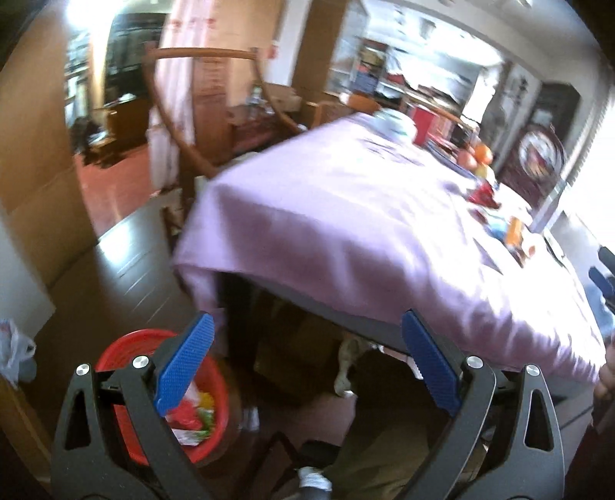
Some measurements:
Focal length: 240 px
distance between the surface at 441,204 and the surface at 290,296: 29.8 cm.
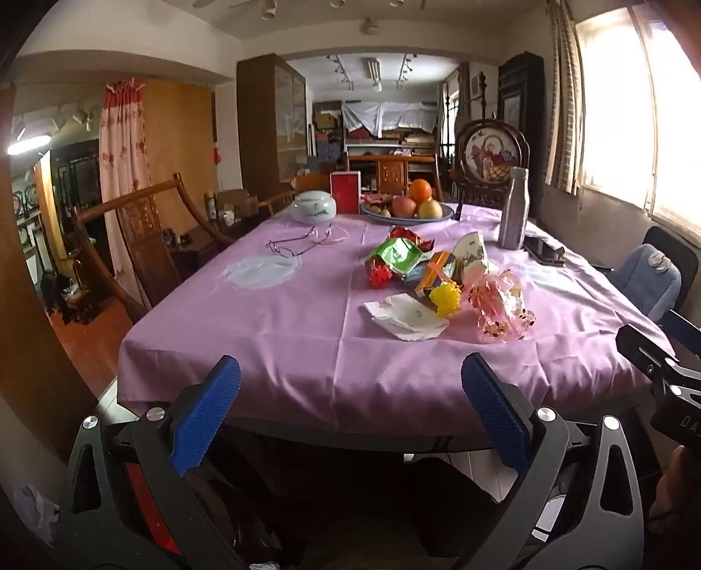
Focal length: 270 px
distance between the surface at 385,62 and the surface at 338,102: 196.4 cm.
